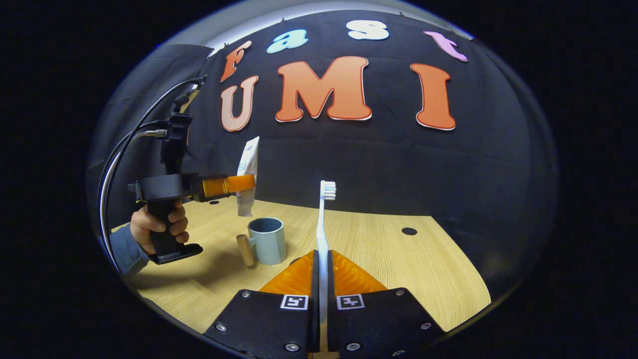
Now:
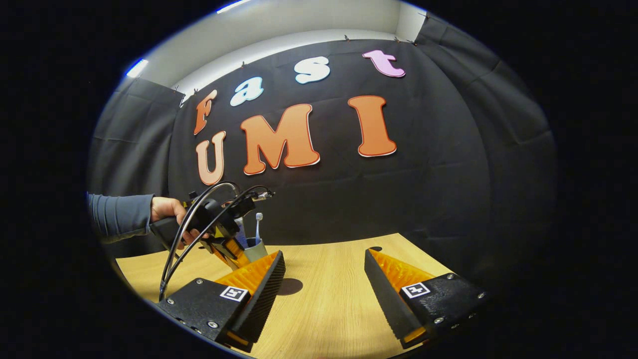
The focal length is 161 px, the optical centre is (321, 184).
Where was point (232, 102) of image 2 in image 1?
[269, 50]
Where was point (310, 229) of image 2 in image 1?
[342, 193]
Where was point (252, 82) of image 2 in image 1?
[294, 33]
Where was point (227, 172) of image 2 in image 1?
[254, 118]
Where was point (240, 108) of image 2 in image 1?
[279, 55]
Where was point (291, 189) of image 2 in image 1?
[330, 145]
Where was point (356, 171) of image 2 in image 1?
[409, 138]
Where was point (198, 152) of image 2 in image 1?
[223, 97]
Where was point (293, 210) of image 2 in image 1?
[327, 169]
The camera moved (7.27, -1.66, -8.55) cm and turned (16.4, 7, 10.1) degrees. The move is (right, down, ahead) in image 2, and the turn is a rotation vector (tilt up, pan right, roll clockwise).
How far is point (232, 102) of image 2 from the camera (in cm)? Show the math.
Same point in image 1: (269, 50)
Lens distortion: too large to triangulate
Estimated depth ≈ 71.7 cm
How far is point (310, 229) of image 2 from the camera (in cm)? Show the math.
Same point in image 1: (342, 193)
Lens distortion: too large to triangulate
Estimated depth ≈ 65.3 cm
